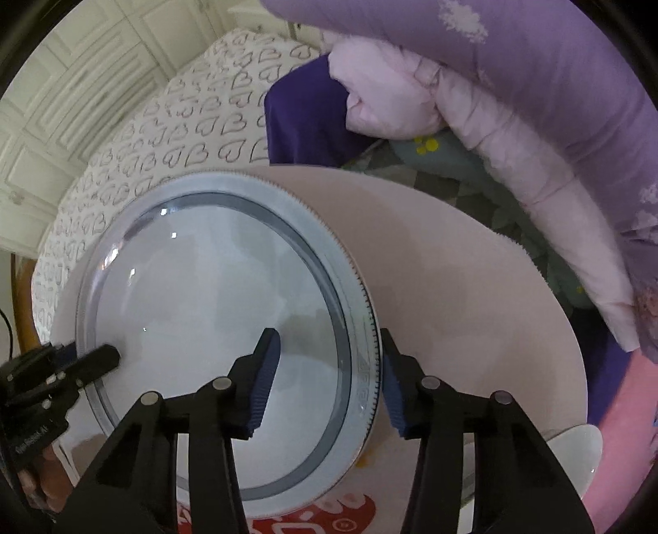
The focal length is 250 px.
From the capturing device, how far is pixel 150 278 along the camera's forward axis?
13.9cm

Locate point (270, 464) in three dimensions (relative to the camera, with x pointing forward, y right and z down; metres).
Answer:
(0.103, -0.028, 0.104)

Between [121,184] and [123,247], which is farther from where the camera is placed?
[121,184]

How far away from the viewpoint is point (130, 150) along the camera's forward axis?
734 millimetres

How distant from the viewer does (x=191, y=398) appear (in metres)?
0.066

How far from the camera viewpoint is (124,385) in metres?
0.128

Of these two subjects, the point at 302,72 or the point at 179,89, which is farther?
the point at 179,89

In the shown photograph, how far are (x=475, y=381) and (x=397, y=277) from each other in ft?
0.259

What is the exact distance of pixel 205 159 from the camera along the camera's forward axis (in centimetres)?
67.2

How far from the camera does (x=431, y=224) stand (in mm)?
136

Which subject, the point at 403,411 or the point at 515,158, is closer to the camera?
the point at 403,411

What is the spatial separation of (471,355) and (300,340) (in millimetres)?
96

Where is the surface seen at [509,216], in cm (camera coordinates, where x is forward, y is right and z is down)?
(44.8, 42.1, -12.0)

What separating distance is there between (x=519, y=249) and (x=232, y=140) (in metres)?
0.783

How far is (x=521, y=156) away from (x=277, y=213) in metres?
0.367

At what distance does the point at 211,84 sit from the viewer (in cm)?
74.8

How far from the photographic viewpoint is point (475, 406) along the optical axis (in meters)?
0.062

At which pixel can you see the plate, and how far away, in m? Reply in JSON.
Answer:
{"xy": [214, 296], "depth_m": 0.135}
